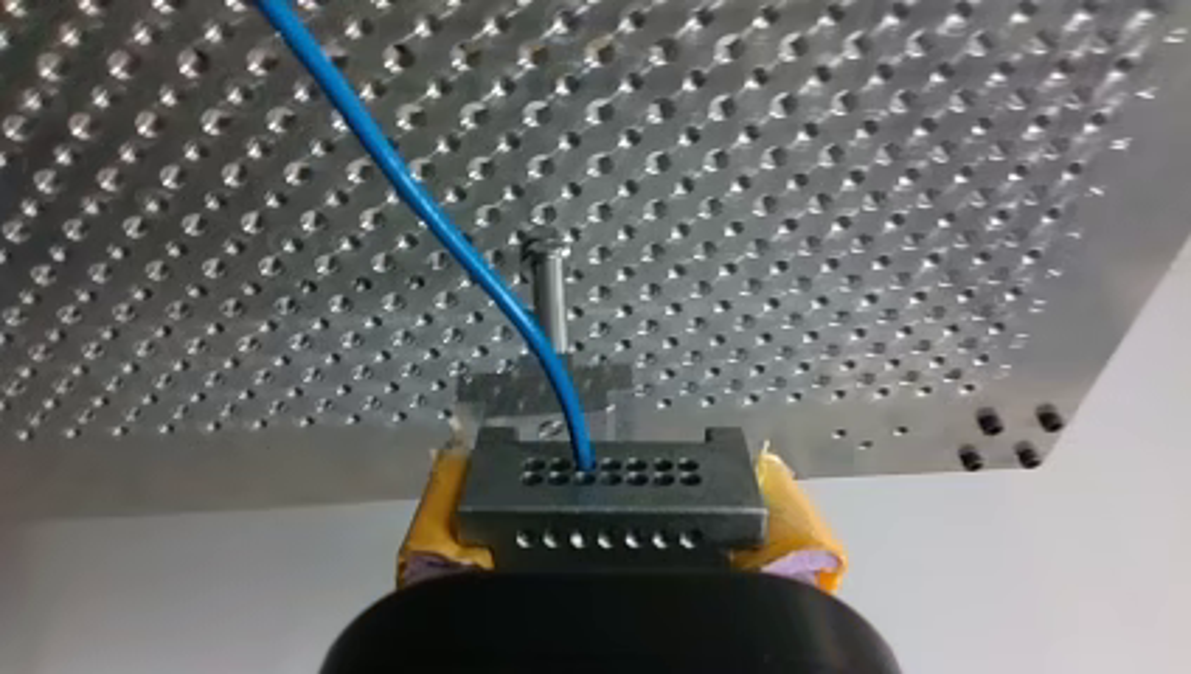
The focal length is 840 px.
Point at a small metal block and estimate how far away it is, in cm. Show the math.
Pixel: (667, 506)
Opposite edges: (464, 497), (759, 497)
Apparent size = 759 - 464 = 295 px
Real size: about 3.9 cm
Distance = focal length * real size / apparent size = 840 * 3.9 / 295 = 11.1 cm
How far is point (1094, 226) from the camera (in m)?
0.327
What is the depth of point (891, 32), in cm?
26.2
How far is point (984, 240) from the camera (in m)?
0.328
